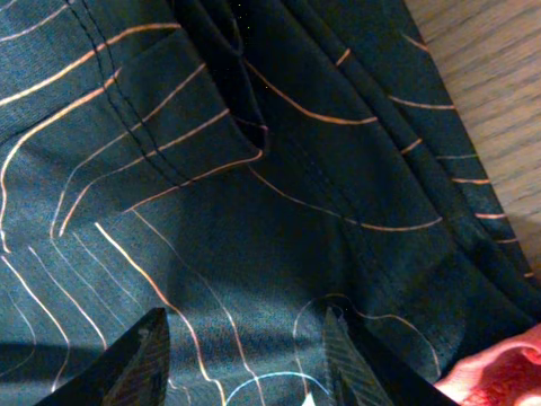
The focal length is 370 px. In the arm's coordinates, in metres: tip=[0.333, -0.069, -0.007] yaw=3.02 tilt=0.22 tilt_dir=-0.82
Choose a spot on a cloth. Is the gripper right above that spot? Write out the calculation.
Cloth: pixel (194, 157)
Going straight down, the gripper lands at: (246, 327)
Gap right in the image ≈ -0.013 m
Gap up in the image ≈ 0.046 m
Image right, in the arm's axes = (cos(yaw), sin(yaw)) = (cos(3.02), sin(3.02)) = (-0.993, 0.121)
Image up, in the arm's axes = (-sin(yaw), cos(yaw)) = (-0.121, -0.993)
Move = gap right × image right + gap up × image up = -0.013 × (-0.993, 0.121) + 0.046 × (-0.121, -0.993) = (0.007, -0.047) m
New position = tip + move = (0.333, -0.069) + (0.007, -0.047) = (0.340, -0.116) m
Length of the move = √(0.007² + (-0.047)²) = 0.048 m
Lined up (within 0.02 m)? 0.048 ≥ 0.02, so no
